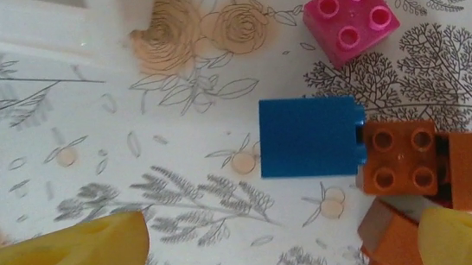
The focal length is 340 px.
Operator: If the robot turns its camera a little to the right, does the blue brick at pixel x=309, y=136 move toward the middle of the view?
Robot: yes
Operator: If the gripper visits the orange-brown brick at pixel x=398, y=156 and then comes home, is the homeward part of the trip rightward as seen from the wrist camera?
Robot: no
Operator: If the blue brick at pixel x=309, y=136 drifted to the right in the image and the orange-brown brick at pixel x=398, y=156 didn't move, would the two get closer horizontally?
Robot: yes
